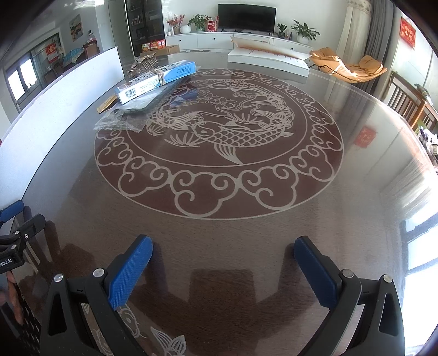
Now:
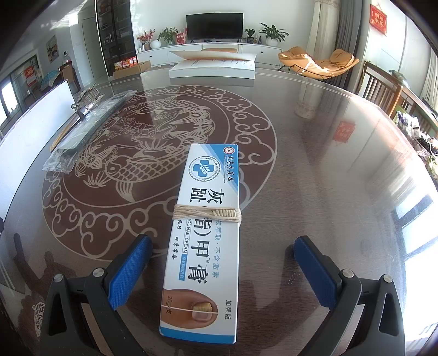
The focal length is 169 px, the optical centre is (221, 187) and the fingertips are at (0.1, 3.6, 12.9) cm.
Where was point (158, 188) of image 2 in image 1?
[262, 156]
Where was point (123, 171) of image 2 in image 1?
[218, 135]
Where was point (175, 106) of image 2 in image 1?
[250, 89]
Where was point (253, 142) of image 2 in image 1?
[326, 132]
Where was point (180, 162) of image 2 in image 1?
[276, 137]
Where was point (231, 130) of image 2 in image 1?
[307, 119]
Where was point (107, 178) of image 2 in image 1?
[199, 140]
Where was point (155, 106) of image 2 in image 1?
[228, 84]
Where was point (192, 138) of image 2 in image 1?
[278, 119]
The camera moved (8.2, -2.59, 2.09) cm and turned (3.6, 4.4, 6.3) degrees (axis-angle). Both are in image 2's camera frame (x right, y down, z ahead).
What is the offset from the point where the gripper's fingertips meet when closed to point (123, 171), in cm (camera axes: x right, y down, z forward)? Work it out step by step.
In image 1: (218, 135)
Lens distortion: too large to triangulate
Depth ≈ 15.6 cm
Right of the camera ≈ -10.4 cm
Down from the camera ≈ -1.7 cm
From the fingertips = (right, down, depth) − fingertips = (-10.4, -1.7, 15.6) − (0.1, 3.6, 12.9) = (-10.5, -5.3, 2.7) cm
Is that point where the fingertips would close? no
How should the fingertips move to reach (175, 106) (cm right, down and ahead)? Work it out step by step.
In image 1: (250, 89)
Lens distortion: too large to triangulate
Depth ≈ 23.5 cm
Right of the camera ≈ -7.1 cm
Down from the camera ≈ -12.6 cm
From the fingertips = (right, down, depth) − fingertips = (-7.1, -12.6, 23.5) − (0.1, 3.6, 12.9) = (-7.2, -16.2, 10.6) cm
Is that point where the fingertips would close? no
